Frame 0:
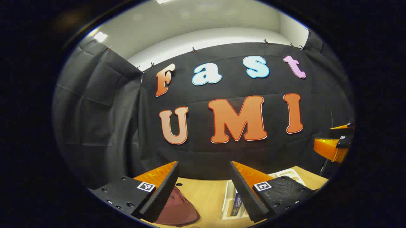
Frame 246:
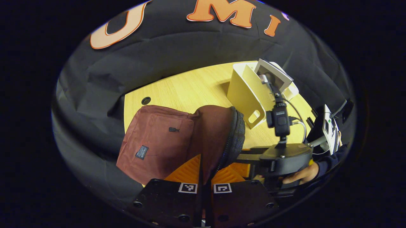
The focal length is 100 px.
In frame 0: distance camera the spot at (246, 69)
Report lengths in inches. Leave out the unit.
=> 24.9
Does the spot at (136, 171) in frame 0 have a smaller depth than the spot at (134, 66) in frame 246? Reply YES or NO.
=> NO
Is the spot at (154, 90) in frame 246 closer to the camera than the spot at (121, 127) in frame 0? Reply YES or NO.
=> YES
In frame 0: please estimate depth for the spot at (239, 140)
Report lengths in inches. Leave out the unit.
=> 24.7
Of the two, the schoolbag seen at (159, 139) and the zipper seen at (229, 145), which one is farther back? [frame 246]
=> schoolbag
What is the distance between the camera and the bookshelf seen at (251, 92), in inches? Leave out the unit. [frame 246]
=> 12.2
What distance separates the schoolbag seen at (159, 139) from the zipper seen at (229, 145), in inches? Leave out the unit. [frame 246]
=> 10.3
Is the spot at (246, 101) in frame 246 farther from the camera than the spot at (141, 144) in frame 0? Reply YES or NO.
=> NO
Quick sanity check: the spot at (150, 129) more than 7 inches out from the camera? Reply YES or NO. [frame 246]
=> YES
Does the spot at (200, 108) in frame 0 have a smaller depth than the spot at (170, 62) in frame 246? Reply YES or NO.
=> NO
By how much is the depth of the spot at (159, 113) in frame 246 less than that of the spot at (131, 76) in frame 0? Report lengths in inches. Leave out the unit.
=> 20.8
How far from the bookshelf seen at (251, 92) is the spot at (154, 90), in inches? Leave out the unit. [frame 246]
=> 19.0
